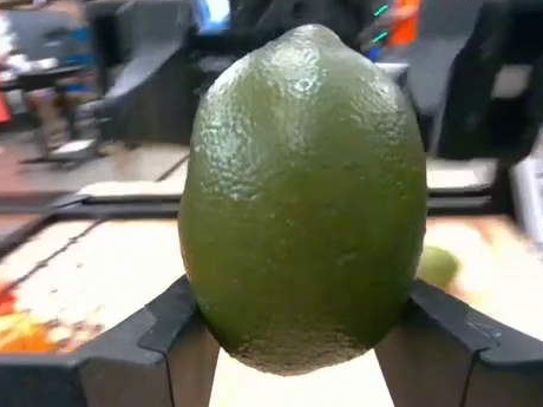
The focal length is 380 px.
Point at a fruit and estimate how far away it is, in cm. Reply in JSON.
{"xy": [301, 217], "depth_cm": 6.9}
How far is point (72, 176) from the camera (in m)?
3.590
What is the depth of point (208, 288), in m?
0.077
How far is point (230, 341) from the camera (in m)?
0.080
